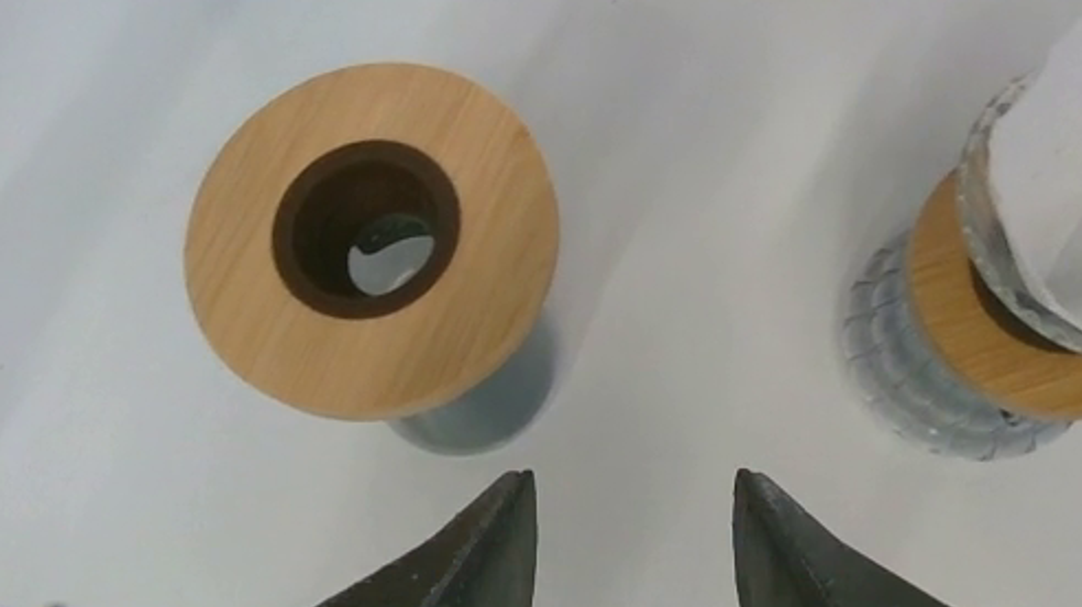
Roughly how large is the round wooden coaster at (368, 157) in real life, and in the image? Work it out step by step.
Actual size ≈ 11.9 cm
Edges: (188, 241), (557, 241)
Size in the image = 557 - 188 = 369 px
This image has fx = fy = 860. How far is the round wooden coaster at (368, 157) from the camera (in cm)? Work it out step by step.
Distance from the camera = focal length · actual size / size in the image = 860 · 11.9 / 369 = 27.7 cm
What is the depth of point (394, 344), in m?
0.26
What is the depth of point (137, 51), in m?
0.46
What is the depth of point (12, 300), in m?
0.43
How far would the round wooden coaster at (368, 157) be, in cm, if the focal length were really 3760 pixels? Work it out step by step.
Distance from the camera = focal length · actual size / size in the image = 3760 · 11.9 / 369 = 121.3 cm
